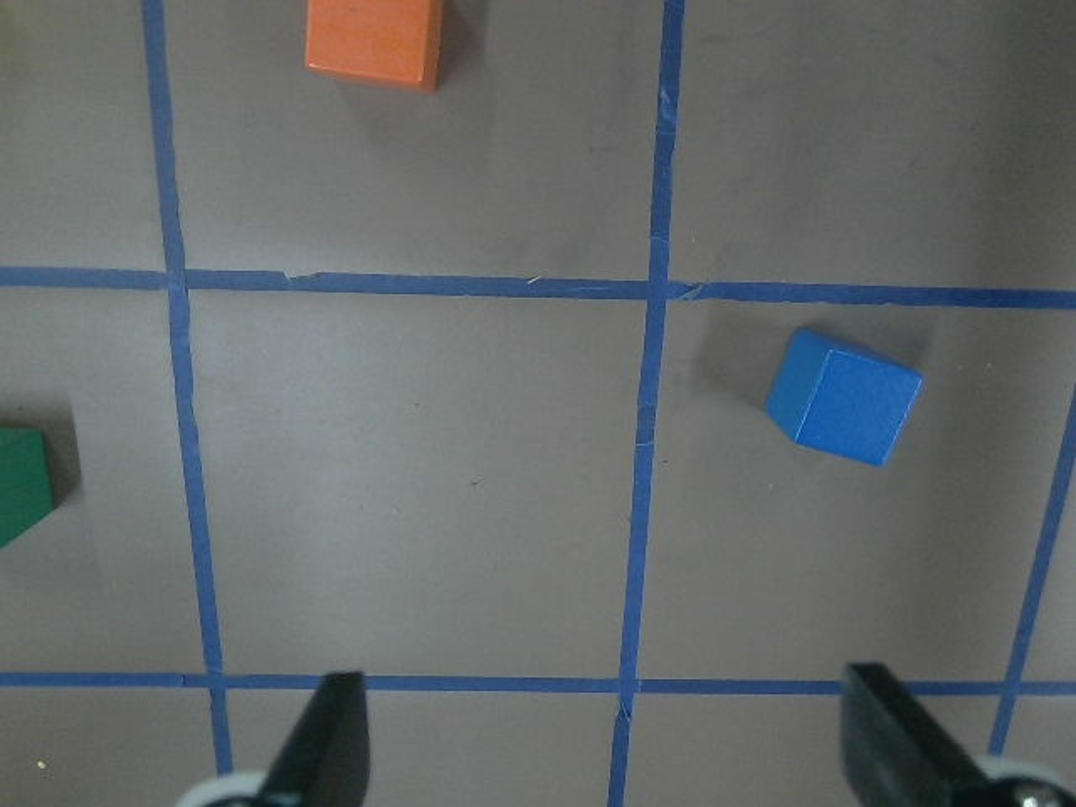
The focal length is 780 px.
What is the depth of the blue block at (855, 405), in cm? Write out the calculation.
Actual size ≈ 6.5 cm
Endpoints: (779, 375), (904, 424)
Size in the image = √((904 - 779)² + (424 - 375)²) = 134 px
Depth = focal length · actual size / size in the image = 780 · 6.5 / 134 = 37.8 cm
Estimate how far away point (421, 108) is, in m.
0.376
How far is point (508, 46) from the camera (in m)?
0.369
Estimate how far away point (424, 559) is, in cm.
44.5
